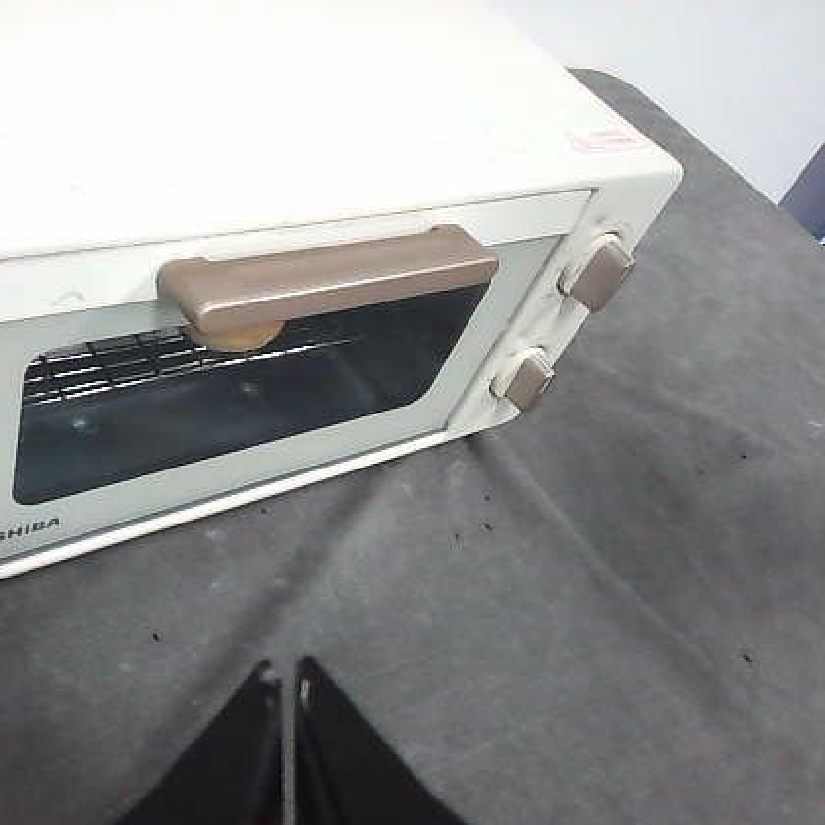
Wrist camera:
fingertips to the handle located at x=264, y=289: 17.9 cm
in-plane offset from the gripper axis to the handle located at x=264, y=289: left 0.8 cm; up 2.6 cm
